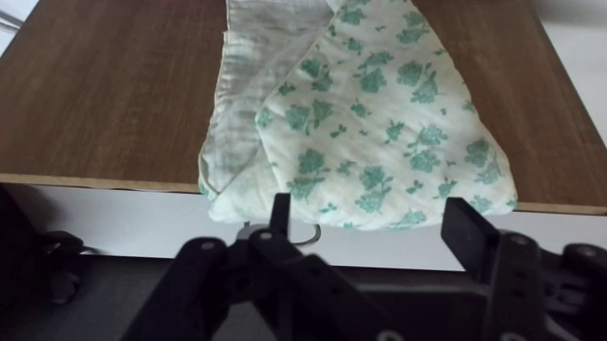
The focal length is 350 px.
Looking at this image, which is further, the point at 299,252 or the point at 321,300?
the point at 299,252

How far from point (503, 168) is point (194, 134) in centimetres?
17.6

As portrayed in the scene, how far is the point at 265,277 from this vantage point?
0.353 ft

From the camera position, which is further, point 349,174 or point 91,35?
point 91,35

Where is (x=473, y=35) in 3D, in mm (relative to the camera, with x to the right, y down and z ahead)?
(134, -109, 278)

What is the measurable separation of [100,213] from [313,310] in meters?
0.552

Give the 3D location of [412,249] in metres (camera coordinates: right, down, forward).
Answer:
(0.178, 0.128, 0.578)

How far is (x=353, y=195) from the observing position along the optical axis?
194mm

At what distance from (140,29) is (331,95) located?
0.155 meters

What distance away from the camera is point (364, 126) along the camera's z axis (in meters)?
0.195

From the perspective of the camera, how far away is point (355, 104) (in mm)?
196

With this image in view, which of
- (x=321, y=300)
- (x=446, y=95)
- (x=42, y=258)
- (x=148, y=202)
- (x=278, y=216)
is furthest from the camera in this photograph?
(x=42, y=258)

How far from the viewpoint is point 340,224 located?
0.672ft

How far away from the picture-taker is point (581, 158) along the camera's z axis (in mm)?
221

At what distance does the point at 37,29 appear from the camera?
23.9cm

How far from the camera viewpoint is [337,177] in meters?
0.191

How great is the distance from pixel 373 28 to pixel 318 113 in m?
0.072

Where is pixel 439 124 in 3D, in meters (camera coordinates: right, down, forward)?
(0.074, -0.026, 0.191)

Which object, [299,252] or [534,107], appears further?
[534,107]

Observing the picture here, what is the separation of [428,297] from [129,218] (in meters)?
0.545

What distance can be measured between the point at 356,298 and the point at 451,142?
0.136 m

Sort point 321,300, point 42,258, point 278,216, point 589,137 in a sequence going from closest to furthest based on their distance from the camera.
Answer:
point 321,300
point 278,216
point 589,137
point 42,258

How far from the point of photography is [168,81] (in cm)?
22.6
